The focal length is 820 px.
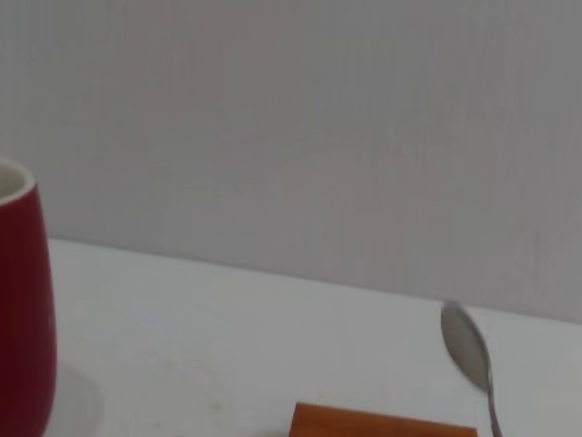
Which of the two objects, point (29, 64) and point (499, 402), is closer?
point (499, 402)

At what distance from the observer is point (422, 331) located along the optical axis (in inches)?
15.38

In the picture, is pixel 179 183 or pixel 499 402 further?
pixel 179 183

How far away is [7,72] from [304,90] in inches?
6.08

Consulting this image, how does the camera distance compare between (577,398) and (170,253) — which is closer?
(577,398)

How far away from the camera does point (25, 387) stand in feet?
0.760

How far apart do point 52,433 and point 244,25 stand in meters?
0.213

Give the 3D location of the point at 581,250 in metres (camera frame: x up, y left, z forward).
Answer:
(-0.016, -0.146, 0.409)

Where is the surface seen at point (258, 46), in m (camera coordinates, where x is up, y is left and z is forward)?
(0.085, 0.016, 0.403)

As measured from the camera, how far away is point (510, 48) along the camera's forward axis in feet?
1.256

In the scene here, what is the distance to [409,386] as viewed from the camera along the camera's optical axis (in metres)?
0.335

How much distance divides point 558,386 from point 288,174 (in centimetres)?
16.6

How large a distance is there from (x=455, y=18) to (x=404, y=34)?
25 mm

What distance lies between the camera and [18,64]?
428 mm

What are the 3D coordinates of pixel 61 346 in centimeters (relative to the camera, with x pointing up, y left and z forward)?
(-5.1, 9.1, 33.7)

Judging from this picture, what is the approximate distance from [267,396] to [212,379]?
0.079 ft

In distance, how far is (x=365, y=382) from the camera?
0.335 m

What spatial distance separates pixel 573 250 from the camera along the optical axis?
410 mm

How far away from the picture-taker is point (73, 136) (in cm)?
43.7

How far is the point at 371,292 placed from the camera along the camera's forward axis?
432 mm
